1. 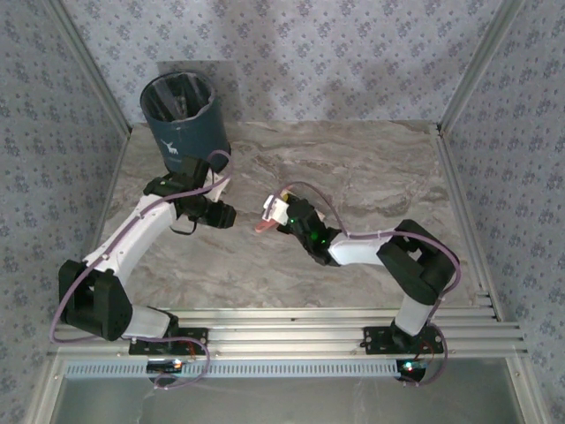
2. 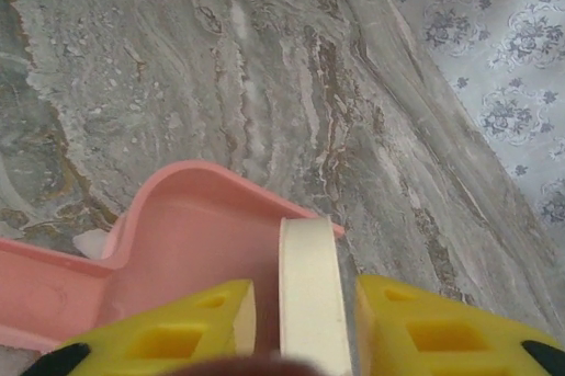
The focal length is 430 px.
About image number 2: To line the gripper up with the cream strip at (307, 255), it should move 0.0 in to the right and 0.2 in up.
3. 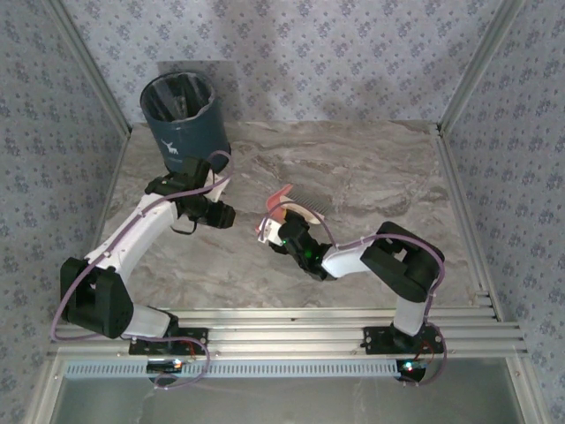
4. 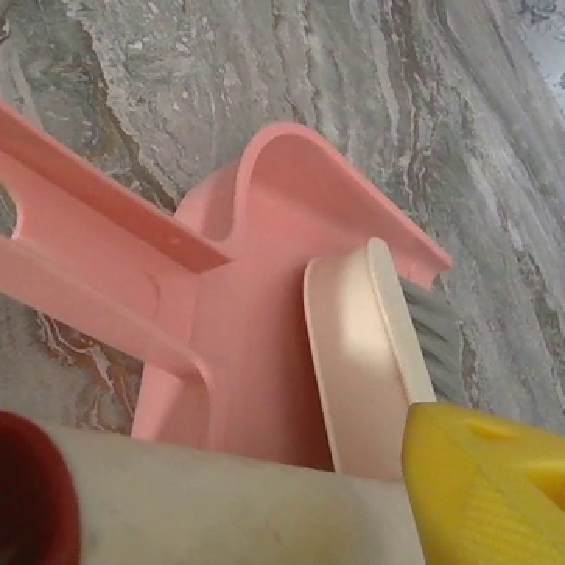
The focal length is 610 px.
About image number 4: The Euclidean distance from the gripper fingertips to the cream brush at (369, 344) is 2.9 in.
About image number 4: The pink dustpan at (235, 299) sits 3.1 in from the gripper's fingertips.
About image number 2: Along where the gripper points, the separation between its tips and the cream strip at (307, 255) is 0.3 in.
